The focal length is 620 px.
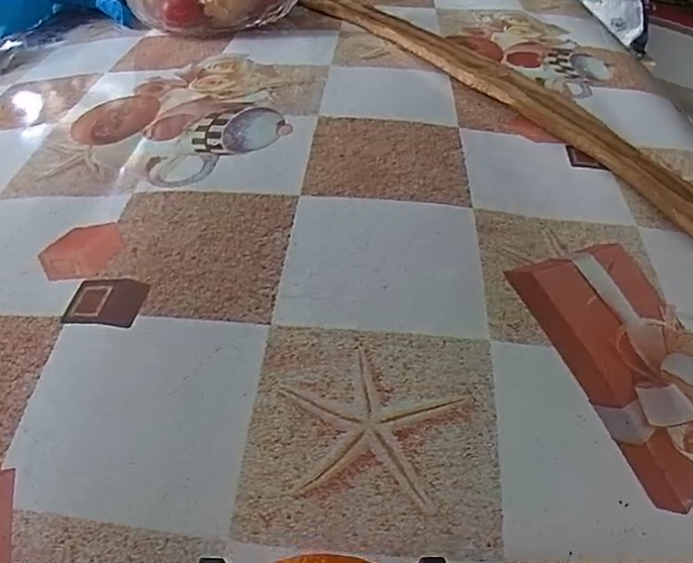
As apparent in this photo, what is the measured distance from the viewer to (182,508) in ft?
0.429

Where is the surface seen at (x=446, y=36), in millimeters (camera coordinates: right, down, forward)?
(62, -156, 369)

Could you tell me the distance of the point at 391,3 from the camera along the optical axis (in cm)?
42.4

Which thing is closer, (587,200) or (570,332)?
(570,332)

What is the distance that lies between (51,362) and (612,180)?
220 mm

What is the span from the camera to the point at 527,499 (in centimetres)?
13.4

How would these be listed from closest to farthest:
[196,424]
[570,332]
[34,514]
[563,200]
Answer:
[34,514] → [196,424] → [570,332] → [563,200]

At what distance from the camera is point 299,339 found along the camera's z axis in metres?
0.171

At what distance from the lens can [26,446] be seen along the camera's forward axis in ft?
0.464

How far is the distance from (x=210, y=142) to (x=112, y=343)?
0.115 meters

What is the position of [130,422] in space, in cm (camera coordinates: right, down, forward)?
(-5.5, 3.4, 14.8)

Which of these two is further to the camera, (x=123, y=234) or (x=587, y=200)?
(x=587, y=200)

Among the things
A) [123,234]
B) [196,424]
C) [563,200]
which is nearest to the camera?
[196,424]

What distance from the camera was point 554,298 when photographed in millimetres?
187

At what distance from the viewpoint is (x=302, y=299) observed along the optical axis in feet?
0.600

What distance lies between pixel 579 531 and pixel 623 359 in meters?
0.060

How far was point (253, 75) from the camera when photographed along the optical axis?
31.2 cm

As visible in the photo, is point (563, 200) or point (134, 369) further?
point (563, 200)

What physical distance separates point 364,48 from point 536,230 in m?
0.184

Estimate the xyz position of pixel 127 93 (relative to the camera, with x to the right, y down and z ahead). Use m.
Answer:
(-0.111, -0.103, 0.303)

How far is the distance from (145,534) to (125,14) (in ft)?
1.213

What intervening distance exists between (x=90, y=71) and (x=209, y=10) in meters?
0.078

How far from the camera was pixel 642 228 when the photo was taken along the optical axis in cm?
21.7
